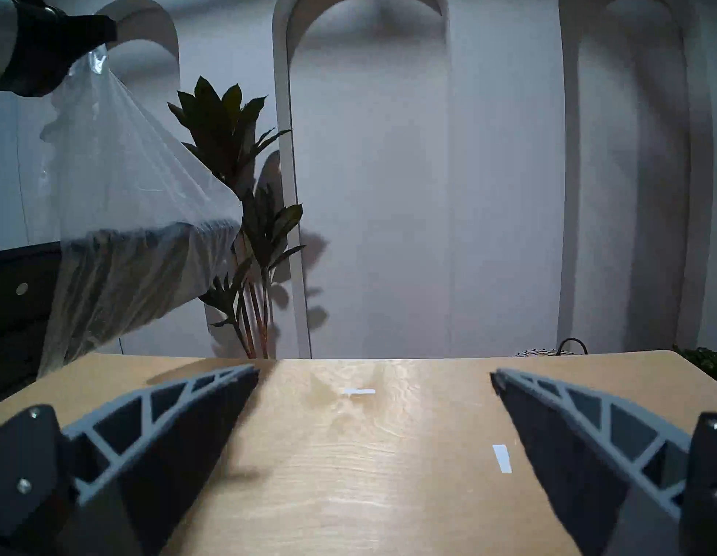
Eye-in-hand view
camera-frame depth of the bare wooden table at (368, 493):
0.336 m
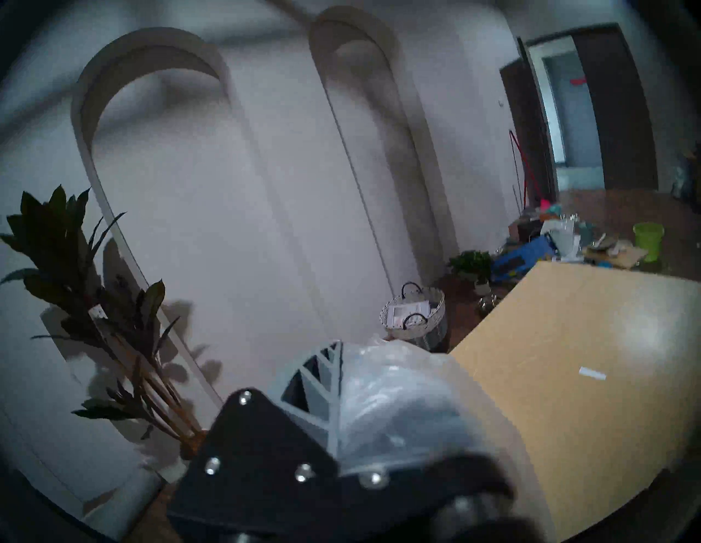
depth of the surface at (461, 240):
2.214 m
